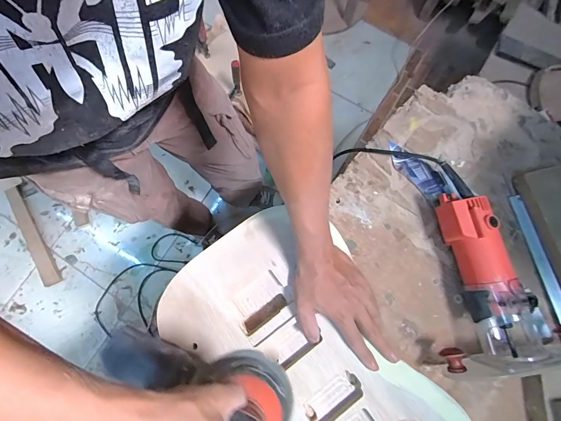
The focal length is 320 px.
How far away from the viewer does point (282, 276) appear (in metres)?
0.47

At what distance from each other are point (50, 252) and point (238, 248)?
1.09 m

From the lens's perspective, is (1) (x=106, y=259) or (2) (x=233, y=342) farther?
(1) (x=106, y=259)

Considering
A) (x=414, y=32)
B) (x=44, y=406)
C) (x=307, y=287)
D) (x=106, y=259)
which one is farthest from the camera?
(x=414, y=32)

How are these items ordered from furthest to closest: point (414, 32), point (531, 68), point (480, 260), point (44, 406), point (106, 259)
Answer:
point (414, 32)
point (106, 259)
point (531, 68)
point (480, 260)
point (44, 406)

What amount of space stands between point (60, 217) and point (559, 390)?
1.49 m

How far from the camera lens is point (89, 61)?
0.24m

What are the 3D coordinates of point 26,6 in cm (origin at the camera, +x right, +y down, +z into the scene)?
(-15.5, -12.4, 18.1)

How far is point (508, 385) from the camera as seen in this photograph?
1.627 ft

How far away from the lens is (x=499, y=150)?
0.58m

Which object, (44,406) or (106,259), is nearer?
(44,406)

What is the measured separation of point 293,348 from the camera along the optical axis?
1.515 ft

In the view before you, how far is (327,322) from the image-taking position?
0.46 metres

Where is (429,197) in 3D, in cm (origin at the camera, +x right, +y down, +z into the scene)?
(25.1, -2.2, 56.1)

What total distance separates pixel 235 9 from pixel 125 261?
46.32 inches

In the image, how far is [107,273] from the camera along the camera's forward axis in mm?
1181

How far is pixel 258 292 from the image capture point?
0.48m

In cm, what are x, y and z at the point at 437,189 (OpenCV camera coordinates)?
(26.7, -3.6, 56.6)

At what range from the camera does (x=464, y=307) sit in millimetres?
517

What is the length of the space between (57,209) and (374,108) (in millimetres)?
1388

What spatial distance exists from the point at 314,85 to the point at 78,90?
20.7 cm

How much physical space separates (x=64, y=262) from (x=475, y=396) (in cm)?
132.6
